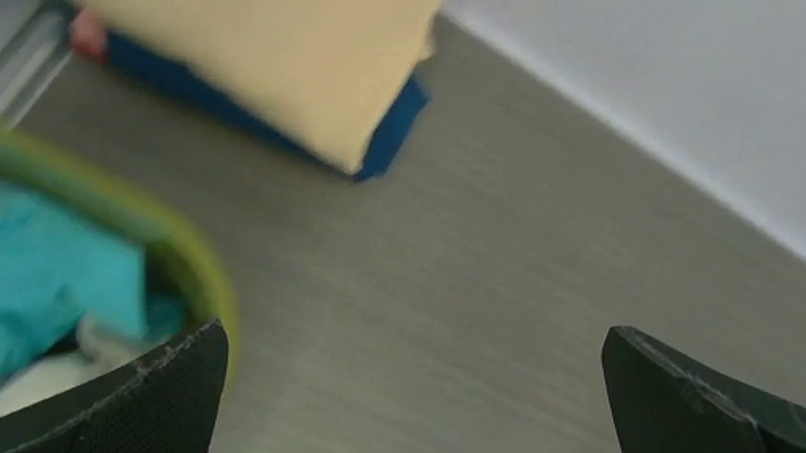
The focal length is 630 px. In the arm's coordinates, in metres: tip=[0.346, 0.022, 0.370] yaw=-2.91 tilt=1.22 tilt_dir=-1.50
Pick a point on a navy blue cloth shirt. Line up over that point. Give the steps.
Navy blue cloth shirt: pixel (389, 142)
Where the gripper would land: (226, 423)
Gap right in the picture ~ 0.095 m
Gap up in the picture ~ 0.217 m
Picture right, in the arm's axes = (cos(yaw), sin(yaw)) = (cos(-2.91), sin(-2.91)) = (-0.973, -0.230)
Picture up, in the arm's axes = (-sin(yaw), cos(yaw)) = (0.230, -0.973)
Move = gap right * picture right + gap up * picture up = 0.095 * (-0.973, -0.230) + 0.217 * (0.230, -0.973) = (-0.043, -0.233) m
Target = tip + move = (0.346, 0.022) + (-0.043, -0.233) = (0.303, -0.211) m
Distance to move = sqrt((-0.043)**2 + (-0.233)**2) = 0.237 m
Lined up already (within 0.02 m)? 0.237 >= 0.02, so no
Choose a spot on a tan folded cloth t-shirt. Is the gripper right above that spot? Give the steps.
Tan folded cloth t-shirt: pixel (265, 7)
Where the gripper would land: (226, 423)
Gap right in the picture ~ -0.015 m (measured in the arm's xy plane; from this camera angle, the point appears right of the landing spot)
Gap up in the picture ~ 0.275 m
Picture right, in the arm's axes = (cos(yaw), sin(yaw)) = (cos(-2.91), sin(-2.91)) = (-0.973, -0.230)
Picture up, in the arm's axes = (-sin(yaw), cos(yaw)) = (0.230, -0.973)
Move = gap right * picture right + gap up * picture up = -0.015 * (-0.973, -0.230) + 0.275 * (0.230, -0.973) = (0.078, -0.264) m
Target = tip + move = (0.346, 0.022) + (0.078, -0.264) = (0.424, -0.242) m
Distance to move = sqrt(0.078**2 + (-0.264)**2) = 0.275 m
Lined up (within 0.02 m)? 0.275 >= 0.02, so no
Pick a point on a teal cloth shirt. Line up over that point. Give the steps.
Teal cloth shirt: pixel (32, 281)
Where the gripper would land: (226, 423)
Gap right in the picture ~ -0.120 m
Gap up in the picture ~ 0.065 m
Picture right, in the arm's axes = (cos(yaw), sin(yaw)) = (cos(-2.91), sin(-2.91)) = (-0.973, -0.230)
Picture up, in the arm's axes = (-sin(yaw), cos(yaw)) = (0.230, -0.973)
Move = gap right * picture right + gap up * picture up = -0.120 * (-0.973, -0.230) + 0.065 * (0.230, -0.973) = (0.132, -0.036) m
Target = tip + move = (0.346, 0.022) + (0.132, -0.036) = (0.478, -0.014) m
Distance to move = sqrt(0.132**2 + (-0.036)**2) = 0.137 m
Lined up already (within 0.02 m)? 0.137 >= 0.02, so no
